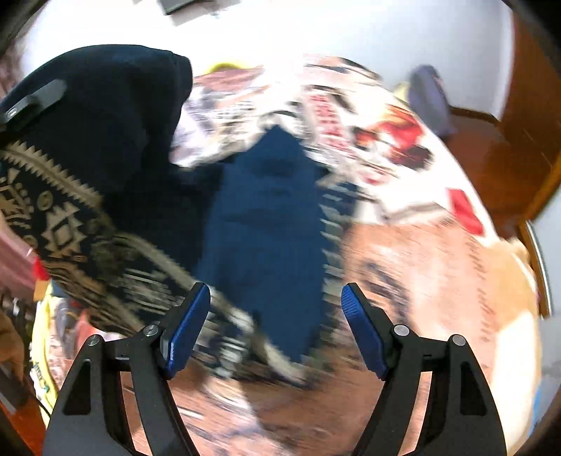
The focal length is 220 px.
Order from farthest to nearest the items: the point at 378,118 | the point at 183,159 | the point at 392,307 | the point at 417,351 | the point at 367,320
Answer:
1. the point at 183,159
2. the point at 378,118
3. the point at 392,307
4. the point at 367,320
5. the point at 417,351

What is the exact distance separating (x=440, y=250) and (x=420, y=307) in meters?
0.07

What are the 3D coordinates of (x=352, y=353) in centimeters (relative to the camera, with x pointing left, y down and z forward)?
(-6.8, 10.4, 15.6)

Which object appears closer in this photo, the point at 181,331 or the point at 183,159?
the point at 181,331

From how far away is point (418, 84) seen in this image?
80.3cm

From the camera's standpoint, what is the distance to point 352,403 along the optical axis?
0.419 feet

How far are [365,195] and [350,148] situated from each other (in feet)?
0.46

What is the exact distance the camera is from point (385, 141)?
1.063ft

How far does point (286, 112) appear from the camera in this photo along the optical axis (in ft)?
1.15

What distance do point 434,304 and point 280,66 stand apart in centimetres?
61.2

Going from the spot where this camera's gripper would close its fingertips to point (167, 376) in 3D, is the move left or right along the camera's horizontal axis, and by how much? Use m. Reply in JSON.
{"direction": "left", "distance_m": 0.037}

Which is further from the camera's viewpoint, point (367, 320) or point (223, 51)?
point (223, 51)

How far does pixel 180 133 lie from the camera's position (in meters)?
0.42

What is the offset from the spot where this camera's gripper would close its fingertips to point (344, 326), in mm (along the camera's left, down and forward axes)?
(-60, 46, 40)

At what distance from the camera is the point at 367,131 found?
13.13 inches

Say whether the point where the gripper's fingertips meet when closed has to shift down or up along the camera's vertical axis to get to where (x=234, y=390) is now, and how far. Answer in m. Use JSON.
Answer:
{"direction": "down", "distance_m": 0.096}

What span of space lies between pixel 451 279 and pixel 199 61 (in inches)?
56.90

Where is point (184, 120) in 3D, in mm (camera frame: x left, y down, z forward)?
(209, -262, 432)

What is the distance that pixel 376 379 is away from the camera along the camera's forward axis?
0.14m

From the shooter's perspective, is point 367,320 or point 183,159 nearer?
point 367,320

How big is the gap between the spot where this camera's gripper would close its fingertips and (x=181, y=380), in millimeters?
133

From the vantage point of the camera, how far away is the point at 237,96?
461 millimetres

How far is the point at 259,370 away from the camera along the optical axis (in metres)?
0.15

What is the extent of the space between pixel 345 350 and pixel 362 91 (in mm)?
465

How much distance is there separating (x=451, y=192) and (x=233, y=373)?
1.241 feet

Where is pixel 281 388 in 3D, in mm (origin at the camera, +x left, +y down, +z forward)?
(-6, 126, 141)

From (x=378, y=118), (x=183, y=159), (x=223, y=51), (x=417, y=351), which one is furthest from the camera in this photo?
(x=223, y=51)
